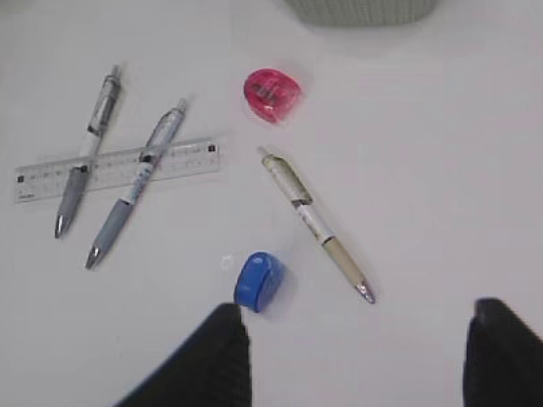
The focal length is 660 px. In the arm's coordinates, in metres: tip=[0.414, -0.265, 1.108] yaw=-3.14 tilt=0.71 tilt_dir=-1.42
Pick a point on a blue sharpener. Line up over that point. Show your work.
Blue sharpener: pixel (260, 277)
Spot straight below the gripper: (407, 354)
Error right in the picture ≈ -0.095 m
Error up in the picture ≈ 0.050 m
Picture right, in the arm's axes = (cos(yaw), sin(yaw)) = (cos(-3.14), sin(-3.14)) = (-1.000, -0.002)
Picture up, in the arm's axes = (-sin(yaw), cos(yaw)) = (0.002, -1.000)
Move = error right * picture right + error up * picture up = -0.095 * (-1.000, -0.002) + 0.050 * (0.002, -1.000) = (0.095, -0.050) m
New position = tip + move = (0.414, -0.265) + (0.095, -0.050) = (0.509, -0.315) m
Length of the move = sqrt(0.095^2 + (-0.050)^2) = 0.107 m
Lined up before the move (within 0.02 m)? 0.107 >= 0.02, so no
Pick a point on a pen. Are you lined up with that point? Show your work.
Pen: pixel (279, 168)
Spot straight below the gripper: (407, 354)
Error right in the picture ≈ -0.092 m
Error up in the picture ≈ 0.137 m
Picture right, in the arm's axes = (cos(yaw), sin(yaw)) = (cos(-3.14), sin(-3.14)) = (-1.000, -0.002)
Picture up, in the arm's axes = (-sin(yaw), cos(yaw)) = (0.002, -1.000)
Move = error right * picture right + error up * picture up = -0.092 * (-1.000, -0.002) + 0.137 * (0.002, -1.000) = (0.092, -0.137) m
New position = tip + move = (0.414, -0.265) + (0.092, -0.137) = (0.506, -0.402) m
Length of the move = sqrt(0.092^2 + (-0.137)^2) = 0.165 m
Lined up (within 0.02 m)? 0.165 >= 0.02, so no
